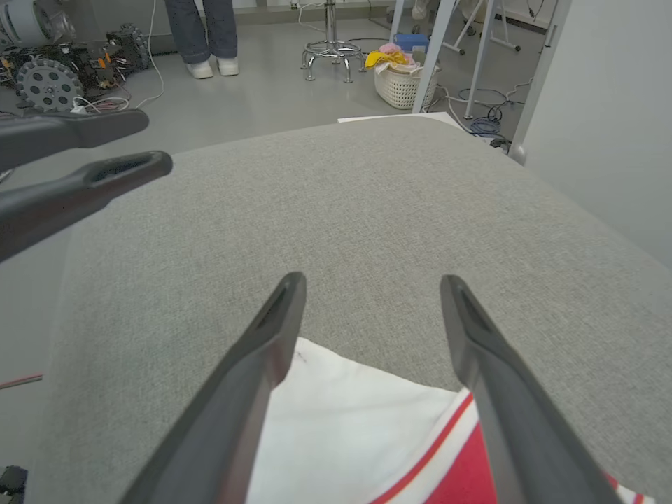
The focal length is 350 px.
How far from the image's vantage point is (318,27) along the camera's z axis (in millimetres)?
2724

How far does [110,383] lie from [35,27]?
71.49 inches

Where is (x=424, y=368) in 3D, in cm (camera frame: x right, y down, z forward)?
(5.4, 7.1, 20.7)

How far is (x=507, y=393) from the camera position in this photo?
0.066 m

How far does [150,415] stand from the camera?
0.694 ft

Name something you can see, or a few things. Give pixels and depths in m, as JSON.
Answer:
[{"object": "wheeled machine", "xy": [54, 70], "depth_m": 1.407}, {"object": "garment", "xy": [347, 420], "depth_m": 0.189}]

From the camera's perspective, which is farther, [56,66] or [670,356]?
[56,66]

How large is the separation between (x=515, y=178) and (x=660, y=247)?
0.298 m

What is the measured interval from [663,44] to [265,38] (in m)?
2.719

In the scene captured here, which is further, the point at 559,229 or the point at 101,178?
the point at 559,229

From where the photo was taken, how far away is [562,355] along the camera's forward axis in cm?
20.6

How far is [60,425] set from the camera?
8.63 inches

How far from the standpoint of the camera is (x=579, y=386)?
0.630 ft

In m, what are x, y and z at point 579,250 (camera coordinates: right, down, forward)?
(0.209, -0.001, 0.279)

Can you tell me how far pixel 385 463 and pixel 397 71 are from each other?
144.4 cm

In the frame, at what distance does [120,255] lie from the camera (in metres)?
0.320

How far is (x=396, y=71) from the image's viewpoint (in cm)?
134.5

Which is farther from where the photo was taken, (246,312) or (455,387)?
(246,312)
